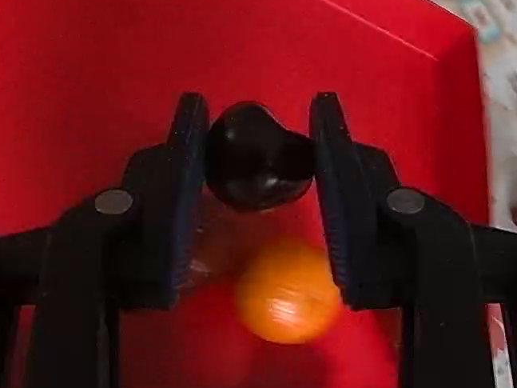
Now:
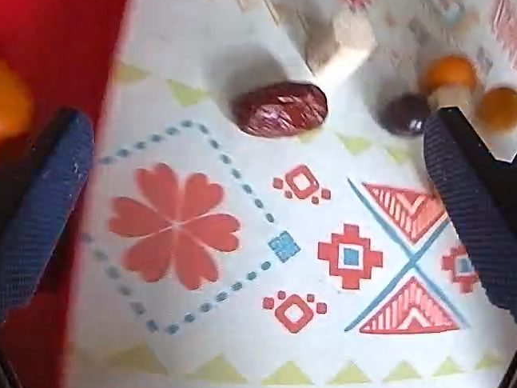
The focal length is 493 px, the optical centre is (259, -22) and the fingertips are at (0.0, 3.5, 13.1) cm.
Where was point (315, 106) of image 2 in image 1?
out of view
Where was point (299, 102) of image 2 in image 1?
out of view
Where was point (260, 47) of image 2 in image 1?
out of view
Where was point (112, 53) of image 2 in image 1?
[487, 184]
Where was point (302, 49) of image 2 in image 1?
out of view
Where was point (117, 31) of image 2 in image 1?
[486, 165]
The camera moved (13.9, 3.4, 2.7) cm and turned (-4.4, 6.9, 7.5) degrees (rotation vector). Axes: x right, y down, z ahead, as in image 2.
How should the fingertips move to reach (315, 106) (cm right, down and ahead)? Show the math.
In image 1: out of view, so can't triangulate
Depth by eye ≈ 22.0 cm
Right of the camera = (x - centre x) × depth / focal length = (315 - 259) × 22.0 / 493 = 2.5 cm
Down from the camera = (y - centre y) × depth / focal length = (106 - (-22)) × 22.0 / 493 = 5.7 cm
Offset = (right, down, depth) - fingertips = (2.5, 5.7, 22.0) - (0.0, 3.5, 13.1) = (2.5, 2.2, 8.9) cm
Is that point where the fingertips would close? no
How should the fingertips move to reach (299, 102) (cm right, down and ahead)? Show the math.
In image 1: out of view, so can't triangulate
Depth by eye ≈ 21.7 cm
Right of the camera = (x - centre x) × depth / focal length = (299 - 259) × 21.7 / 493 = 1.8 cm
Down from the camera = (y - centre y) × depth / focal length = (102 - (-22)) × 21.7 / 493 = 5.5 cm
Offset = (right, down, depth) - fingertips = (1.8, 5.5, 21.7) - (0.0, 3.5, 13.1) = (1.8, 2.0, 8.6) cm
Is that point where the fingertips would close? no
